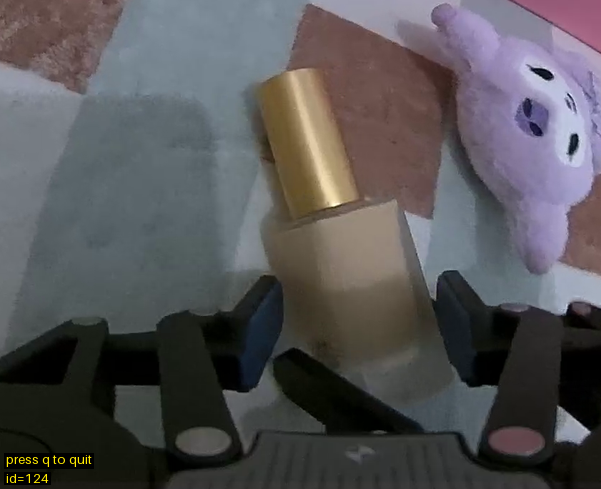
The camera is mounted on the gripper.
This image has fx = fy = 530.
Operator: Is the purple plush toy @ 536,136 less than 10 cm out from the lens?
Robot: Nope
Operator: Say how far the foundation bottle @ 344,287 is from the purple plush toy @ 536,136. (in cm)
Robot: Estimated: 9.5 cm.
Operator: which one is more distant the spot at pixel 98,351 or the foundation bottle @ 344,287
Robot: The foundation bottle @ 344,287.
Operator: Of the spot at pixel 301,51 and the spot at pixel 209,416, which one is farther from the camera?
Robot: The farther one is the spot at pixel 301,51.
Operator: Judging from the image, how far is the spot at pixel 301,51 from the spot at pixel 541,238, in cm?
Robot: Around 10.9 cm.
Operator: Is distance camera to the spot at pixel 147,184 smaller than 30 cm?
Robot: Yep
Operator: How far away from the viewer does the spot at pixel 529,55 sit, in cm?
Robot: The camera is 18.4 cm from the spot at pixel 529,55.
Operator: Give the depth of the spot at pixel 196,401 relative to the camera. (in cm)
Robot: Depth: 7.6 cm.
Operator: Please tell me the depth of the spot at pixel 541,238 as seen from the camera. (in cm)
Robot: About 17.5 cm from the camera.
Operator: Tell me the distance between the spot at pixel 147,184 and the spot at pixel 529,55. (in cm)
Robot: Looks like 14.9 cm.
